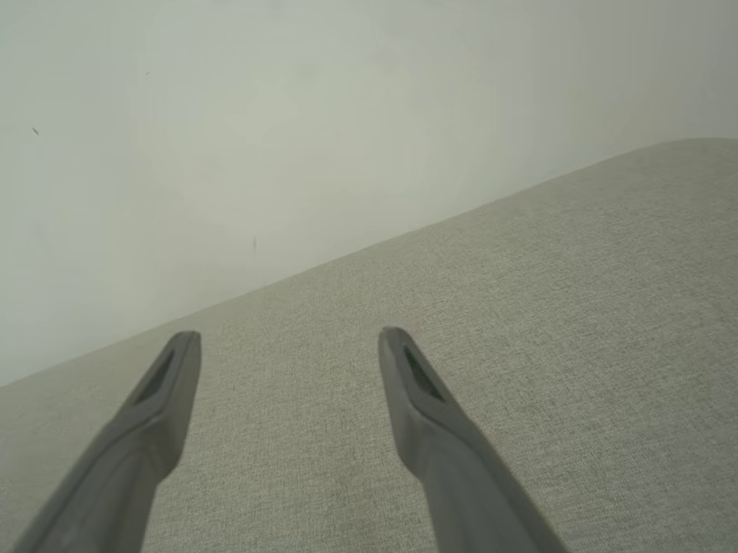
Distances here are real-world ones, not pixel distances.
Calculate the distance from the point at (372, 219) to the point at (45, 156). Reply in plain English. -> About 43.2 cm.
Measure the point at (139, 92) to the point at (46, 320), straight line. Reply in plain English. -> About 37.3 cm.
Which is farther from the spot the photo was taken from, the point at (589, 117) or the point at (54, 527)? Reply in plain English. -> The point at (589, 117).
